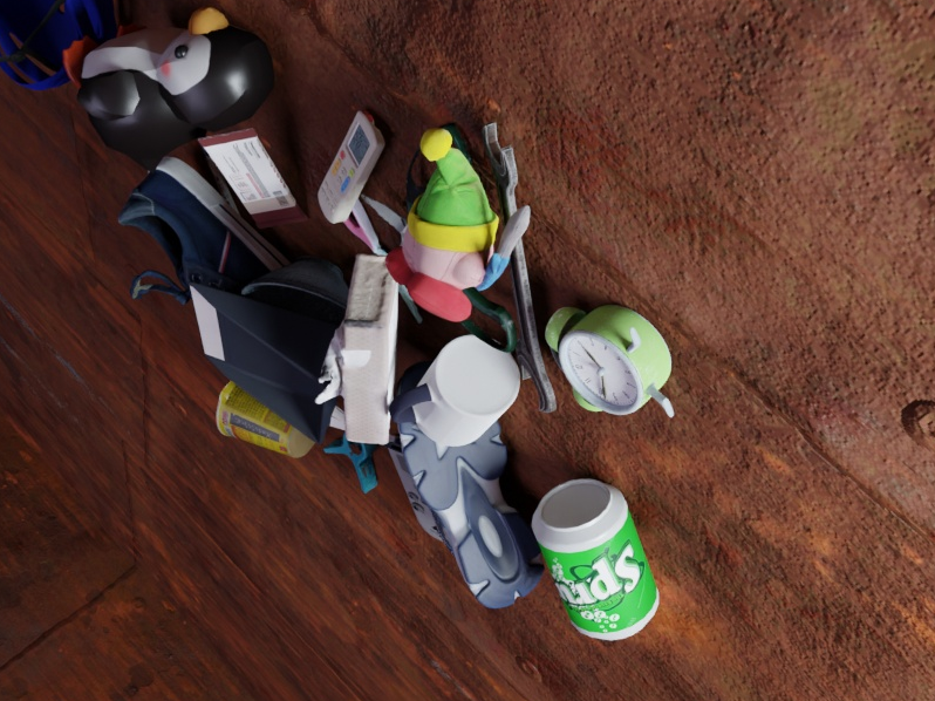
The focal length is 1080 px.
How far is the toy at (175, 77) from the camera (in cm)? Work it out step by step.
Opposite edges: (93, 127), (263, 40)
Physical size across the line of sight ~ 17.8 cm
Size in pixels = sqrt((263 - 93)**2 + (127 - 40)**2) = 191 px
Distance from the camera = focal length * physical size / size in pixels = 1080 * 17.8 / 191 = 100.6 cm
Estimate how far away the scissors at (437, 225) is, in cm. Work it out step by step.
Opposite edges: (447, 125), (447, 321)
Physical size across the line of sight ~ 16.8 cm
Size in pixels = 321 - 125 = 196 px
Distance from the camera = focal length * physical size / size in pixels = 1080 * 16.8 / 196 = 92.6 cm
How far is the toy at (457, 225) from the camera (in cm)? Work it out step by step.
Opposite edges: (439, 128), (462, 321)
Physical size across the line of sight ~ 15.1 cm
Size in pixels = sqrt((462 - 439)**2 + (321 - 128)**2) = 194 px
Distance from the camera = focal length * physical size / size in pixels = 1080 * 15.1 / 194 = 84.1 cm
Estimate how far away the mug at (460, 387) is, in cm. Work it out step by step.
Opposite edges: (427, 436), (509, 354)
Physical size across the line of sight ~ 10.8 cm
Size in pixels = sqrt((509 - 427)**2 + (436 - 354)**2) = 116 px
Distance from the camera = focal length * physical size / size in pixels = 1080 * 10.8 / 116 = 100.6 cm
